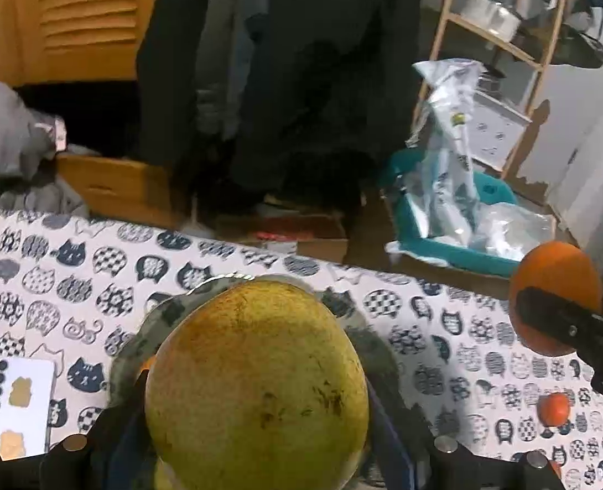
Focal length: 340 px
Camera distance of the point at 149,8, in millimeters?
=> Somewhere near 447 millimeters.
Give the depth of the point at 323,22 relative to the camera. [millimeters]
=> It's 397 millimeters away.
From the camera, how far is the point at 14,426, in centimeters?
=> Maybe 18.5 centimeters.
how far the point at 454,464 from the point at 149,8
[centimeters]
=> Close to 67.6 centimeters.
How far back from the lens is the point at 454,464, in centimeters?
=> The point at 454,464 sits about 6.1 centimeters away.
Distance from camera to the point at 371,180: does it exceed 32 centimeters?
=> Yep.
